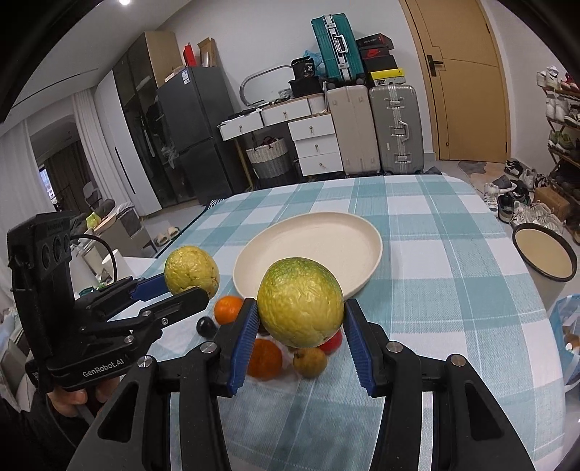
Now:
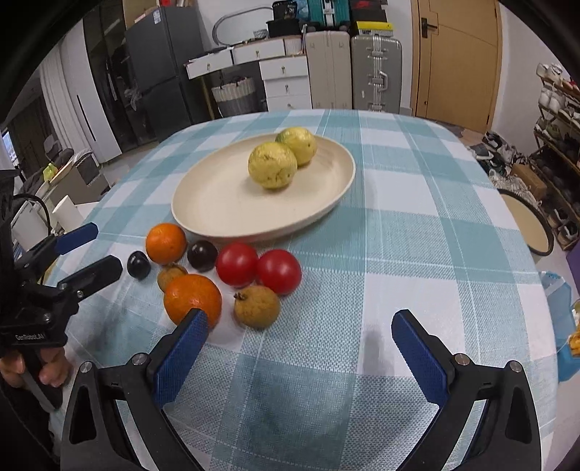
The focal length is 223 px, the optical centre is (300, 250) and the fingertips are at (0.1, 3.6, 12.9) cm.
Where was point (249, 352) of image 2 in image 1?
[303, 394]
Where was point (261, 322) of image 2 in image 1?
[312, 373]
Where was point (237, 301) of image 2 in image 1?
[295, 358]
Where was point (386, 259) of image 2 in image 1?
[407, 321]
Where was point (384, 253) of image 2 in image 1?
[406, 316]
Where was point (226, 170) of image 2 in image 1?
[276, 245]
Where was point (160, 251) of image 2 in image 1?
[227, 318]
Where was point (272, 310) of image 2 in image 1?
[321, 364]
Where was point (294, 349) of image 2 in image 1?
[336, 391]
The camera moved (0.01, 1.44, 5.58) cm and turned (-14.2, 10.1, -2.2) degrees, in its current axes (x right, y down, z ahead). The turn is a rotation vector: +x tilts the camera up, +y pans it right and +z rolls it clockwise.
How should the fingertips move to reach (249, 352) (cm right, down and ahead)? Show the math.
Same point in image 1: (303, 394)
Lens distortion: too large to triangulate
Depth: about 13.0 cm
Right of the camera: about -3.3 cm
Down from the camera: about 6.5 cm
From the fingertips = (right, down, depth) - fingertips = (-3.3, 6.5, 13.0) - (0.1, 3.6, 12.9) = (-3.4, 2.9, 0.1) cm
If I closed now, would that point be between the fingertips? no
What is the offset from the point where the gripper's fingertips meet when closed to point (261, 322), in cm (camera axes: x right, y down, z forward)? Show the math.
Same point in image 1: (312, 373)
Lens distortion: too large to triangulate
Depth: about 12.6 cm
Right of the camera: about -2.3 cm
Down from the camera: about 4.3 cm
From the fingertips = (right, down, depth) - fingertips = (-2.3, 4.3, 12.6) - (0.1, 3.6, 12.9) = (-2.4, 0.7, -0.3) cm
If I closed now, would that point be between the fingertips? maybe
